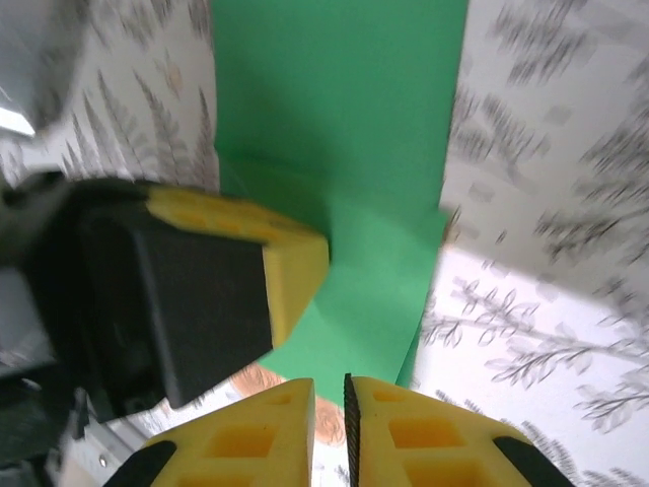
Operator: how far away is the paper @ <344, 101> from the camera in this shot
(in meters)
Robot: 0.130 m
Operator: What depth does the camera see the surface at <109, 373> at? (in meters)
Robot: 0.114 m
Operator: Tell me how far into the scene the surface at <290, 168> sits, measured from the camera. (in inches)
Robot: 5.9 in
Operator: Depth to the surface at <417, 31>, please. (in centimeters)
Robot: 11.2 cm
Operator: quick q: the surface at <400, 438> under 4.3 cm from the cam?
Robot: no
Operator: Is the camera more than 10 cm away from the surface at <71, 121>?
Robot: yes
